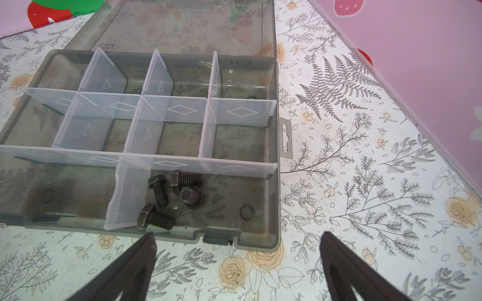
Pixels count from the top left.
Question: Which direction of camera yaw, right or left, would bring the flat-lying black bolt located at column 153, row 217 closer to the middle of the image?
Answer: Left.

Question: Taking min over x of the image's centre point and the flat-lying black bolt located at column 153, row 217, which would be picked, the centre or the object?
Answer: The object.

